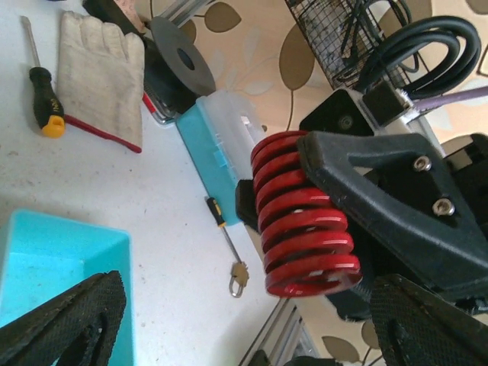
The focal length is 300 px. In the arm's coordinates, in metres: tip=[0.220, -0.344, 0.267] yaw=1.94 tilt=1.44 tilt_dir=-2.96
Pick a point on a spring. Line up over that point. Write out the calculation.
Spring: at (307, 244)
Where the gripper would land: (251, 291)
Error right in the image: about -0.006 m, ignoring height (the point only appears right of the landing spot because of the viewpoint)
Error up in the image: about 0.004 m
Image right, in the arm's axes = (cos(yaw), sin(yaw)) = (cos(1.94), sin(1.94)) = (-0.361, 0.933)
Image up, in the arm's axes = (-sin(yaw), cos(yaw)) = (-0.933, -0.361)
Move = error right * image right + error up * image up = -0.006 * (-0.361, 0.933) + 0.004 * (-0.933, -0.361) = (-0.002, -0.007) m
New position = tip + move = (0.220, -0.344) + (-0.002, -0.007) = (0.218, -0.351) m
Distance to move = sqrt((-0.002)^2 + (-0.007)^2) = 0.007 m
Lined up before moving (within 0.02 m)? 0.007 < 0.02, so yes
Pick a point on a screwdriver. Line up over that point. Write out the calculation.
Screwdriver: at (48, 108)
Where the gripper would land: (251, 291)
Error right in the image: about -0.096 m
Error up in the image: about 0.275 m
Image right, in the arm's axes = (cos(yaw), sin(yaw)) = (cos(1.94), sin(1.94)) = (-0.361, 0.933)
Image up, in the arm's axes = (-sin(yaw), cos(yaw)) = (-0.933, -0.361)
Move = error right * image right + error up * image up = -0.096 * (-0.361, 0.933) + 0.275 * (-0.933, -0.361) = (-0.222, -0.189) m
New position = tip + move = (0.220, -0.344) + (-0.222, -0.189) = (-0.002, -0.533) m
Distance to move = sqrt((-0.222)^2 + (-0.189)^2) = 0.292 m
Lined up before moving (within 0.02 m)? 0.292 >= 0.02, so no
